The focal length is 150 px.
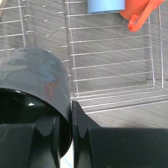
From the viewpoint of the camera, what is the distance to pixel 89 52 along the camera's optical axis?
0.38 m

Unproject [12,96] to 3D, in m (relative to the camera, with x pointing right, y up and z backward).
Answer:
(-0.072, -0.013, -0.146)

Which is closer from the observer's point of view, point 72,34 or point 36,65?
point 36,65

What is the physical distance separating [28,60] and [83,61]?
26.4cm

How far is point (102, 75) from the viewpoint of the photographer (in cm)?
39.1

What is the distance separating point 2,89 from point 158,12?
0.43m

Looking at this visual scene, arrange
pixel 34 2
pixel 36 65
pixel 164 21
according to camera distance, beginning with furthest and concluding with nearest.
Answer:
pixel 164 21 > pixel 34 2 > pixel 36 65

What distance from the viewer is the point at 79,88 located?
0.39 m

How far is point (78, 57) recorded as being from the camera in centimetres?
38.1

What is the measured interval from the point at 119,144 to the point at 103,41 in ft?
1.23

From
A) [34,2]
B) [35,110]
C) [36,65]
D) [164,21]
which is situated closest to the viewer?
[36,65]

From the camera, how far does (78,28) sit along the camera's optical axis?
375 millimetres

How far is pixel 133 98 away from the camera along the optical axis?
0.41 meters

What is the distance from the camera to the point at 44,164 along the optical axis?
5.7cm

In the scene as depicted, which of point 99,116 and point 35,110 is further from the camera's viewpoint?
point 99,116

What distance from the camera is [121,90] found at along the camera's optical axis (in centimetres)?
40.0

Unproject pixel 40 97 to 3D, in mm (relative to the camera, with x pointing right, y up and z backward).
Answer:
(-27, -8, -91)

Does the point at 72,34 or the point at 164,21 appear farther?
the point at 164,21

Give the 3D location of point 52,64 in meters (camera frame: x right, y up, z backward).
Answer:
(-0.029, 0.019, -0.138)

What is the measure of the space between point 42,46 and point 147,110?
1.049ft

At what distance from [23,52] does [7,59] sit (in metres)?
0.02

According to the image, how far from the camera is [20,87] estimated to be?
8.9cm

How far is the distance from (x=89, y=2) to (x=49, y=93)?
0.871 ft
